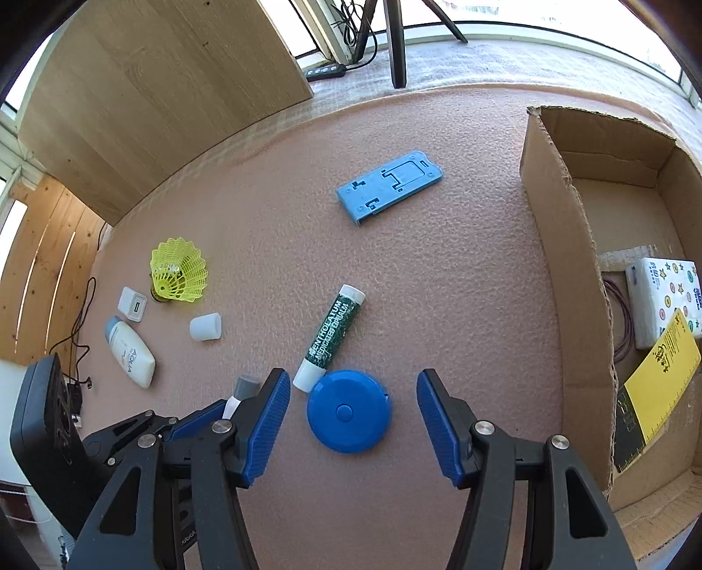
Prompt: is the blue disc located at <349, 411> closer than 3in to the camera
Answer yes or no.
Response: No.

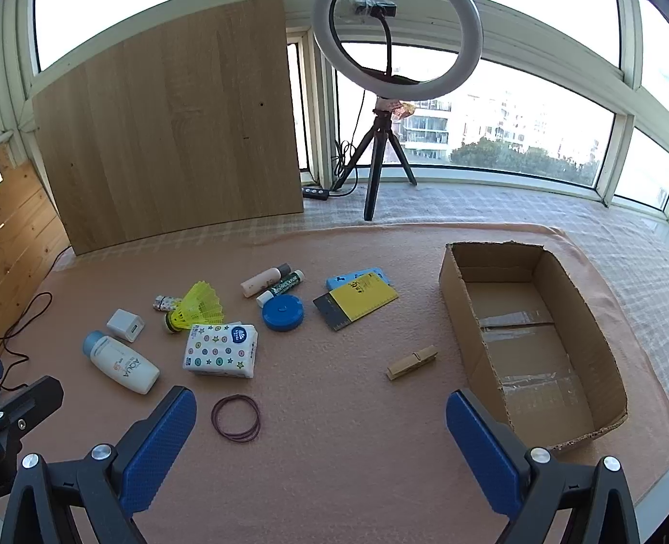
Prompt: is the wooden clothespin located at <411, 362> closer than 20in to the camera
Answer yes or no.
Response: Yes.

